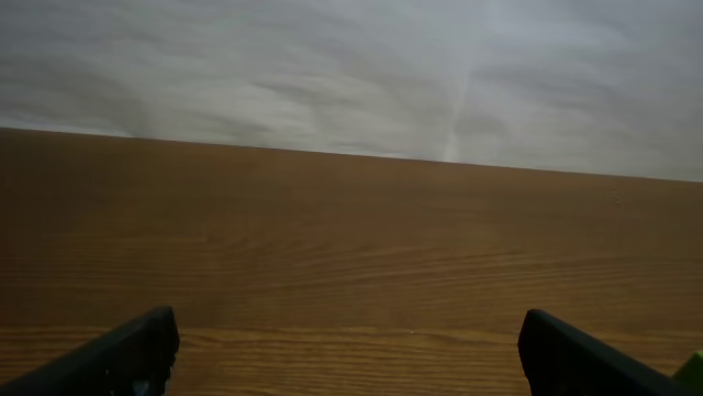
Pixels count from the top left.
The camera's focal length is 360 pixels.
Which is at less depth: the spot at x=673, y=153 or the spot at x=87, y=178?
The spot at x=87, y=178
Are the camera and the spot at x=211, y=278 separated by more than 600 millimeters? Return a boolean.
False
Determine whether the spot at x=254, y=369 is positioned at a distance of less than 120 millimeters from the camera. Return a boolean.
False
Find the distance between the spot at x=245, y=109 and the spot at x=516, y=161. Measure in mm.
508 millimeters
